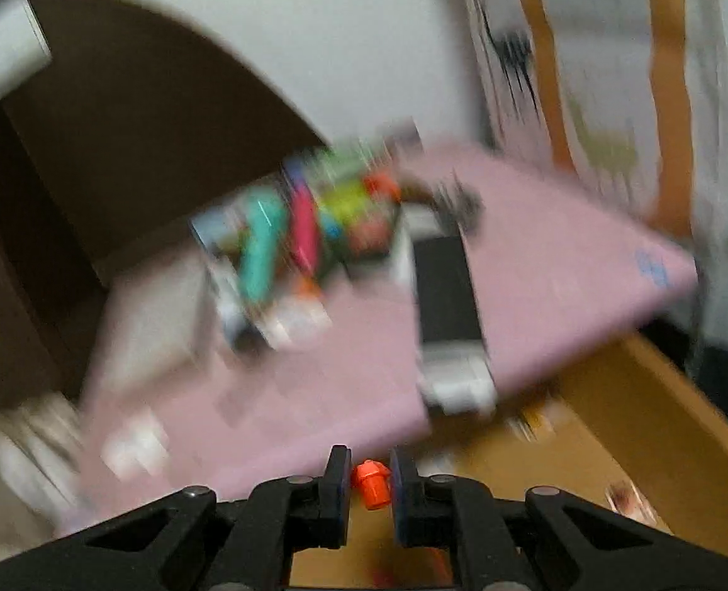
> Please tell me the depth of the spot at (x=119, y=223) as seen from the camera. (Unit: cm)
50.5 centimeters
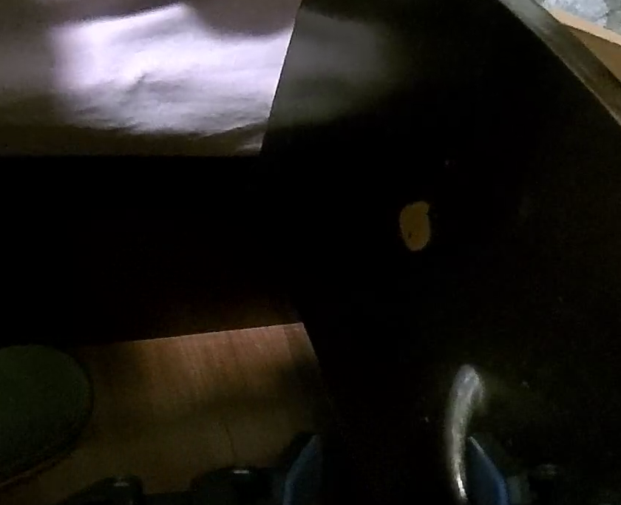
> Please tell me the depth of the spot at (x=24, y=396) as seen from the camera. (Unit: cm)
38.1 centimeters
